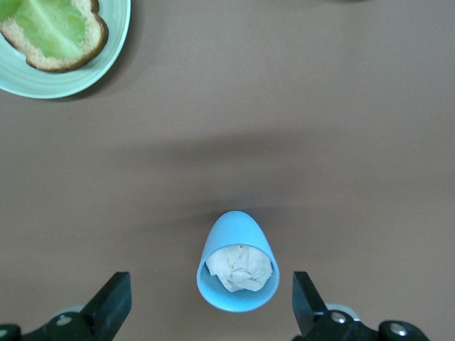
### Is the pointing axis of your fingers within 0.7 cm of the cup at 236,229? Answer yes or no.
No.

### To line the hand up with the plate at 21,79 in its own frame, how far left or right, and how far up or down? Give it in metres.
Go 0.211 m to the left and 0.150 m up.

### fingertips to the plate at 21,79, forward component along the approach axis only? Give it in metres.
About 0.140 m.

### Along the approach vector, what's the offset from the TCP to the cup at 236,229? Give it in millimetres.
Looks like 123 mm.

